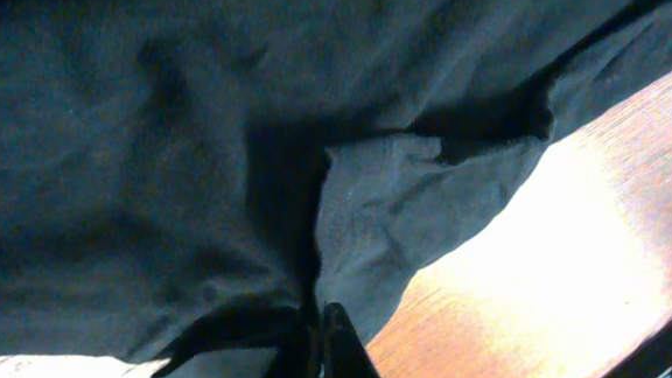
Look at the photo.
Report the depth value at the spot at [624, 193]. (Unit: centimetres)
20.8

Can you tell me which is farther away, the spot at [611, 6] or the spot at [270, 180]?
spot at [611, 6]

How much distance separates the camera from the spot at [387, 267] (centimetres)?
15.1

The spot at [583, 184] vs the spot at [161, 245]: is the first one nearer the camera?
No

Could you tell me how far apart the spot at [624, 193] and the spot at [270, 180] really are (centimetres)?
20.0

